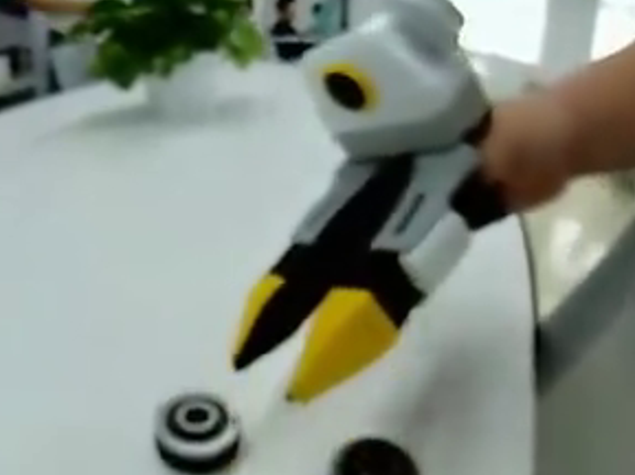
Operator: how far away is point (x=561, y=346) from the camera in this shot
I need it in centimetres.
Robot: The camera is 31.3 cm from point (x=561, y=346).
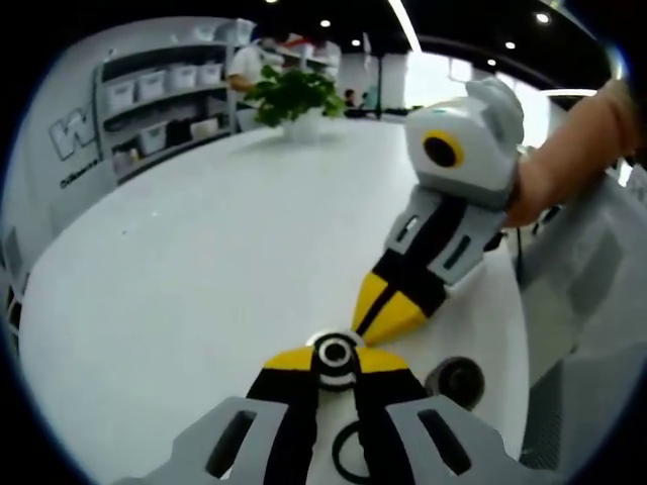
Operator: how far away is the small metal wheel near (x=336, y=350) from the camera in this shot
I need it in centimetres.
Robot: The camera is 12.3 cm from the small metal wheel near (x=336, y=350).
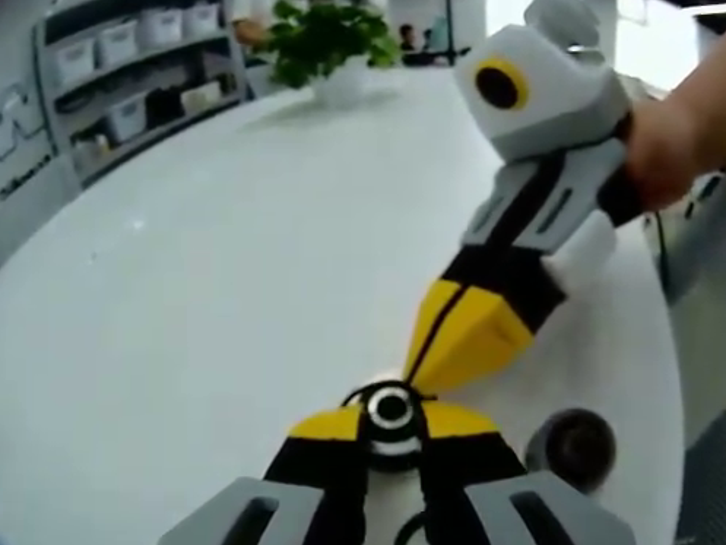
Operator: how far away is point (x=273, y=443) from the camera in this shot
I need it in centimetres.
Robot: The camera is 13.4 cm from point (x=273, y=443).
